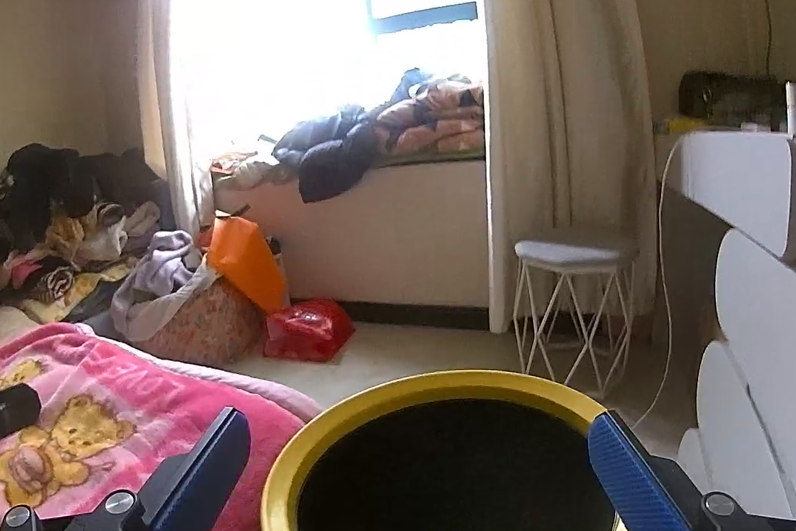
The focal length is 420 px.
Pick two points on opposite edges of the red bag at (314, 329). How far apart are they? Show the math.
Real size ≈ 36.0 cm
Edge pixels: (265, 326), (353, 333)
Size in the image = √((353 − 265)² + (333 − 326)²) = 88 px
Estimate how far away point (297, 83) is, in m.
1.95
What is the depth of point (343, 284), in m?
1.78
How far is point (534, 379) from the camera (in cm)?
36.5
